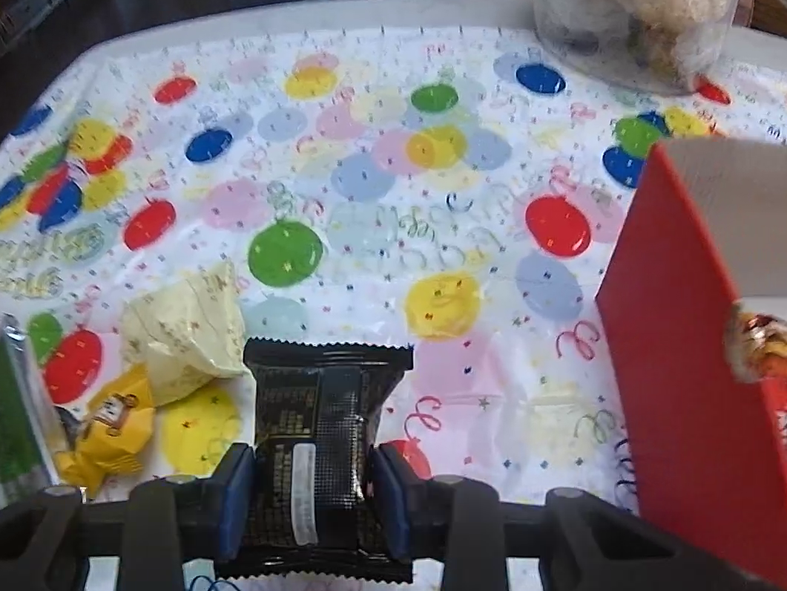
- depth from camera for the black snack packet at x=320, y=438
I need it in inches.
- 5.3 inches
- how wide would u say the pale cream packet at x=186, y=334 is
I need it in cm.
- 6.1 centimeters
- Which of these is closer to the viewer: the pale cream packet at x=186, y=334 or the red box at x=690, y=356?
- the red box
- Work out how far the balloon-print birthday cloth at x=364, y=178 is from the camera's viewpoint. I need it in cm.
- 35.6 centimeters
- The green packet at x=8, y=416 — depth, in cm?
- 24.4 centimeters
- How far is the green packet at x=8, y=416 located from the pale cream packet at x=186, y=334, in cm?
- 10.4 centimeters
